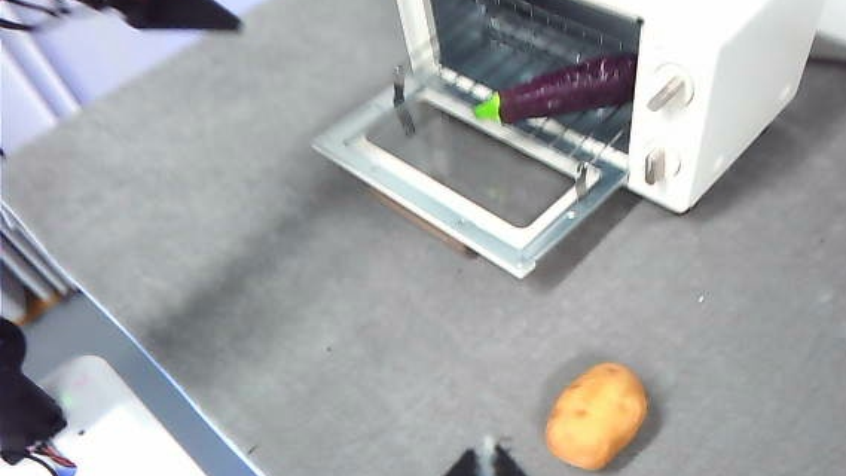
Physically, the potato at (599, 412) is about 85 millimeters in length.
